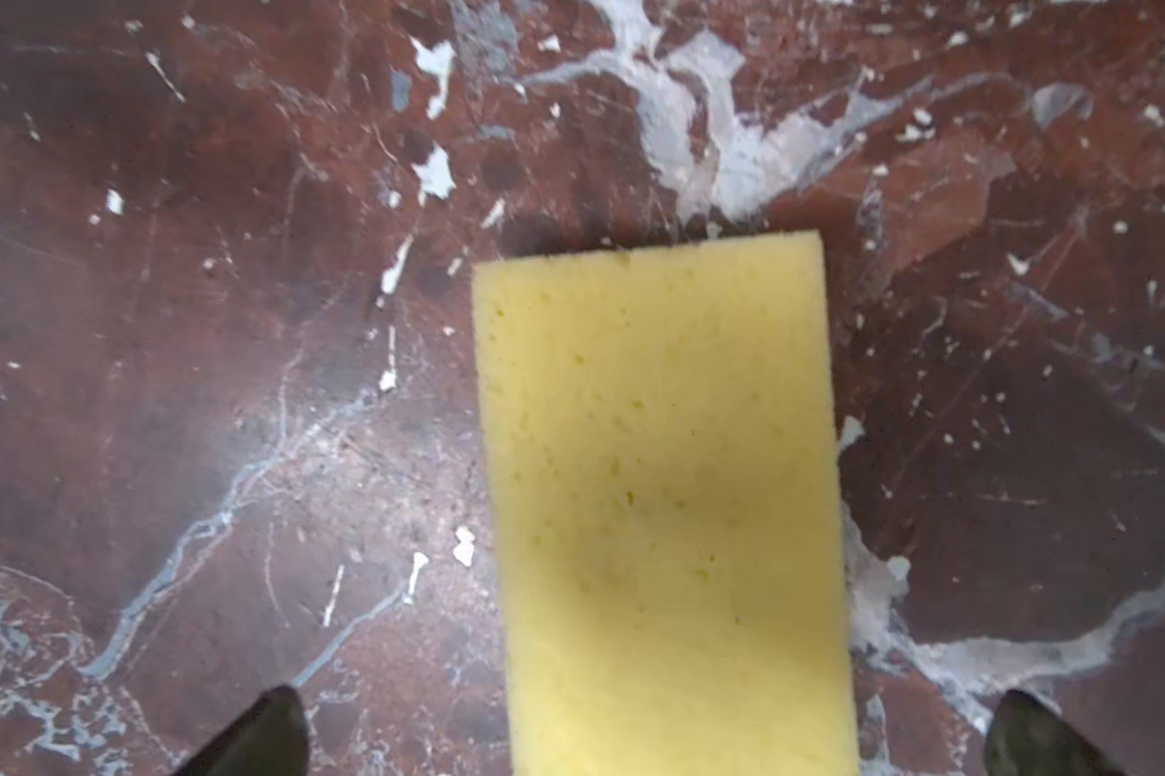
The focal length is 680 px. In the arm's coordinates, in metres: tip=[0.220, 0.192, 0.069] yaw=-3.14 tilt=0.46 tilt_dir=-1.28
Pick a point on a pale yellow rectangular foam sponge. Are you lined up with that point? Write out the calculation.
Pale yellow rectangular foam sponge: pixel (664, 549)
Spot straight below the gripper: (661, 588)
Error right in the image: about 0.001 m
Error up in the image: about 0.008 m
Image right, in the arm's axes = (cos(yaw), sin(yaw)) = (cos(-3.14), sin(-3.14)) = (-1.000, -0.002)
Image up, in the arm's axes = (-sin(yaw), cos(yaw)) = (0.002, -1.000)
Move = error right * image right + error up * image up = 0.001 * (-1.000, -0.002) + 0.008 * (0.002, -1.000) = (-0.001, -0.008) m
Target = tip + move = (0.220, 0.192) + (-0.001, -0.008) = (0.219, 0.184) m
Length of the move = sqrt((-0.001)^2 + (-0.008)^2) = 0.008 m
Lined up (within 0.02 m)? 0.008 < 0.02, so yes
